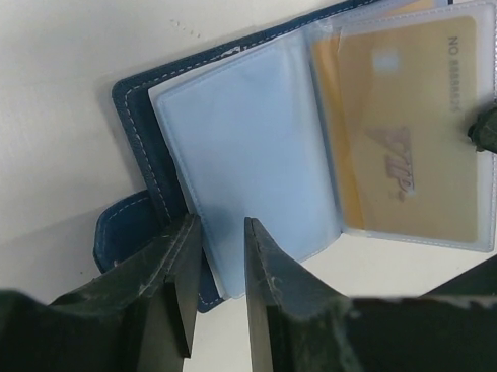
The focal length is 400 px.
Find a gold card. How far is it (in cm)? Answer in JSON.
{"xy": [406, 97], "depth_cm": 14.0}
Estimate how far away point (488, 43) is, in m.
0.120
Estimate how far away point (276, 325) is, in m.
0.044
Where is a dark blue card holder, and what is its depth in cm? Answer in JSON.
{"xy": [135, 219], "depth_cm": 14.0}
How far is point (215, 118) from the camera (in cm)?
13.5
